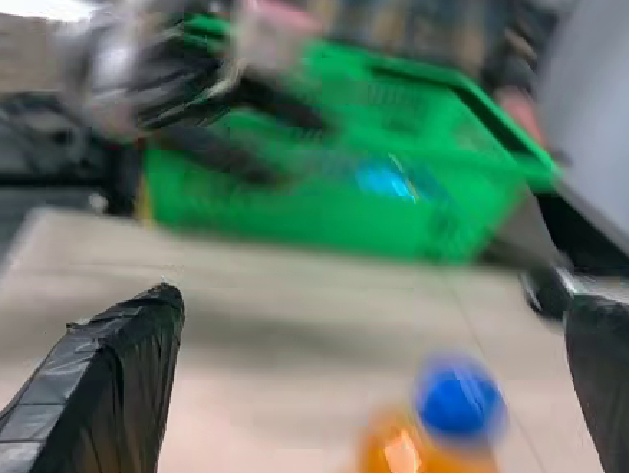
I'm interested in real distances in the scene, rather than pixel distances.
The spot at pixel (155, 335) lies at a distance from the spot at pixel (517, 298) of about 49.4 cm.
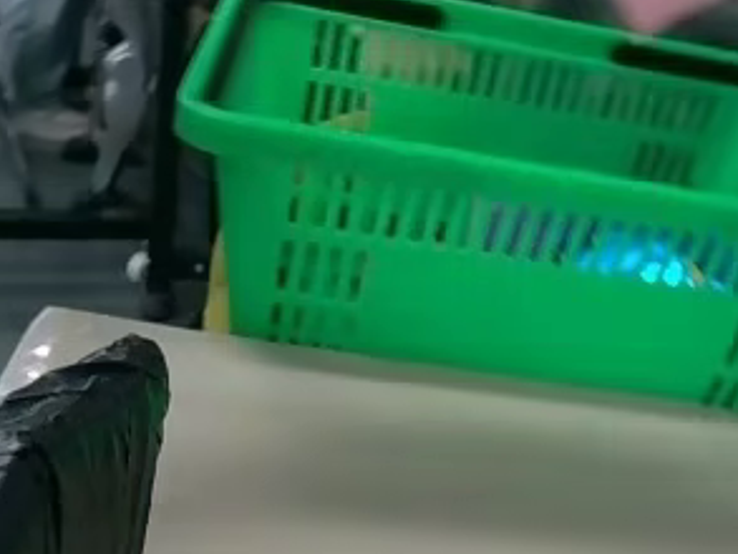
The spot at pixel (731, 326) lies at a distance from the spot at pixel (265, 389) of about 23.3 cm.
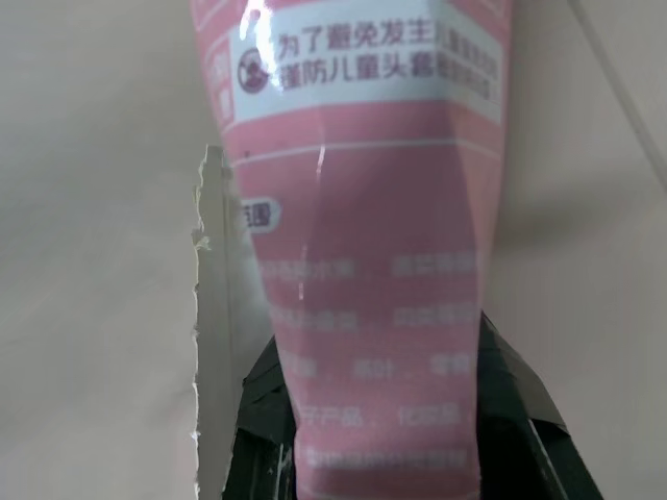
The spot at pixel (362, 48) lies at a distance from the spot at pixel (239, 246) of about 5.5 cm.
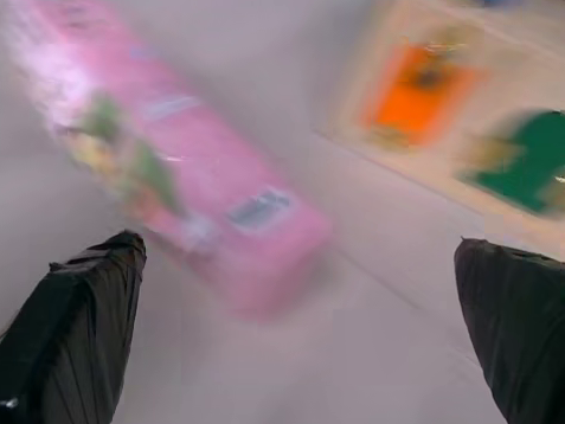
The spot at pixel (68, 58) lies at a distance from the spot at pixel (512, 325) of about 25.2 cm.
